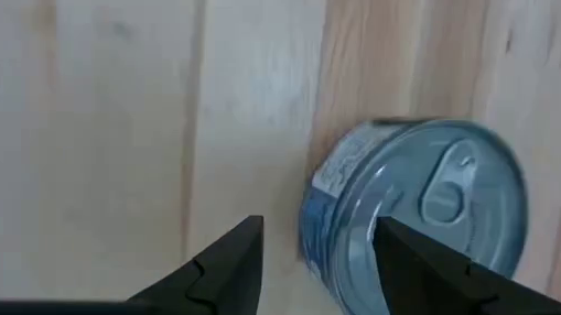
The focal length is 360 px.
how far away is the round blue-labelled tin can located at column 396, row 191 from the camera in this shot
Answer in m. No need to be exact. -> 0.12 m.
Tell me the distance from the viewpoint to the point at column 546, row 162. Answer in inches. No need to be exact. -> 7 in.
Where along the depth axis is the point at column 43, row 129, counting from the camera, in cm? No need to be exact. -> 11 cm.
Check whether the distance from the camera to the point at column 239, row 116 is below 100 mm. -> No.
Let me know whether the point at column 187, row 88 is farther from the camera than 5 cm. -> Yes.
